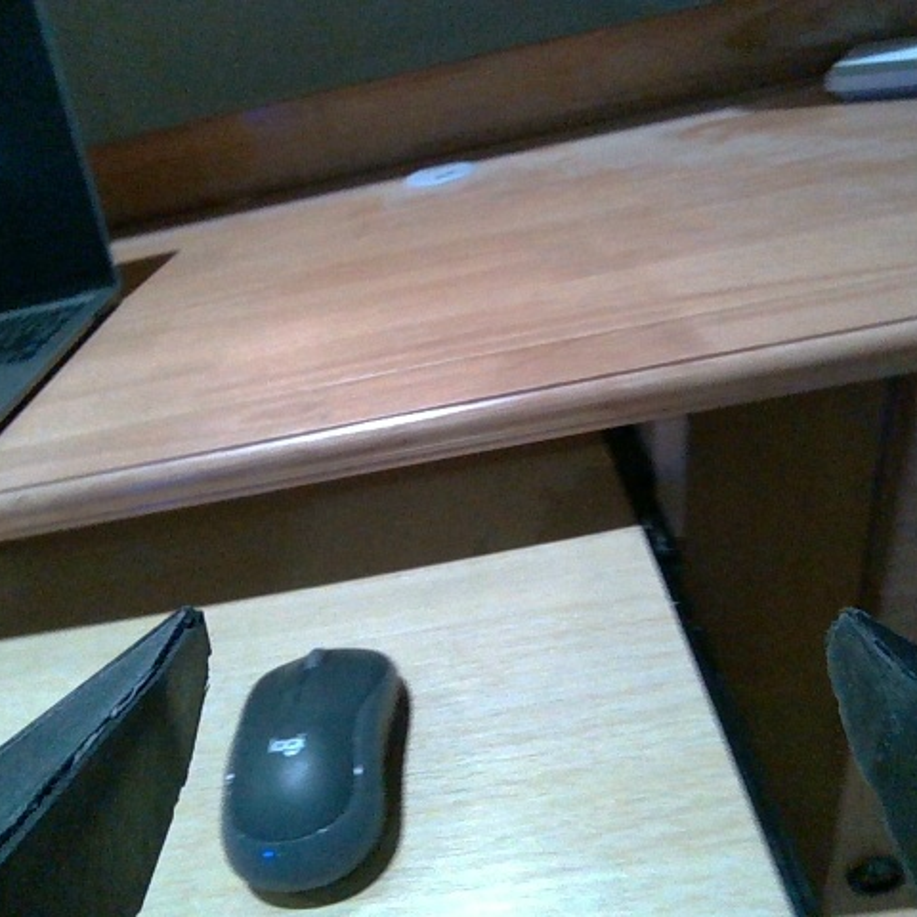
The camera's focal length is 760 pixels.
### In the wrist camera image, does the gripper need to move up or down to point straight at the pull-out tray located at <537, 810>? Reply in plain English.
To line up on the pull-out tray located at <537, 810>, the camera view shows the gripper should go down.

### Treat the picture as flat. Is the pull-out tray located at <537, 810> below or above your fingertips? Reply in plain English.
The pull-out tray located at <537, 810> appears below the fingertips in the picture.

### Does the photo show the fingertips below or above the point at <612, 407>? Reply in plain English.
The fingertips appear below the point at <612, 407> in the photo.

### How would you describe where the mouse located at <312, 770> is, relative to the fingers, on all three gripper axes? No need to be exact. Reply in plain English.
Along the gripper's own axes, the mouse located at <312, 770> is offset from the fingertips by 50 mm left, 128 mm down and 79 mm forward.

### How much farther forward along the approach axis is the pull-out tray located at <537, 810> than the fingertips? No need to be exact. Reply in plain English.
The axial distance from the jaws to the pull-out tray located at <537, 810> is 79 mm.

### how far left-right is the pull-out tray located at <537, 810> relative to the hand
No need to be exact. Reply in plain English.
The side-to-side move that centers the gripper on the pull-out tray located at <537, 810> is 20 mm right.

